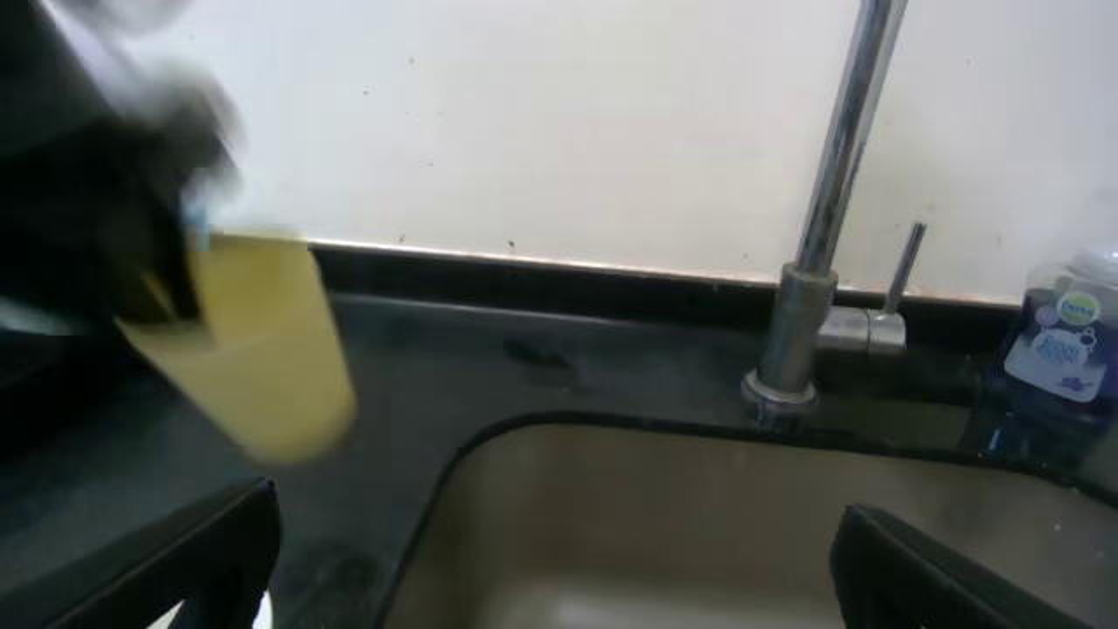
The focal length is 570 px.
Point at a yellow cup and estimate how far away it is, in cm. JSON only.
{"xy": [254, 364], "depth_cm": 21.5}
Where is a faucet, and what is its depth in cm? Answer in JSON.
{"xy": [813, 324], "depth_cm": 38.3}
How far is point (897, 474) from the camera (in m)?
0.377
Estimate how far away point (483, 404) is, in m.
0.404
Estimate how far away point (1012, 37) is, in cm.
40.4
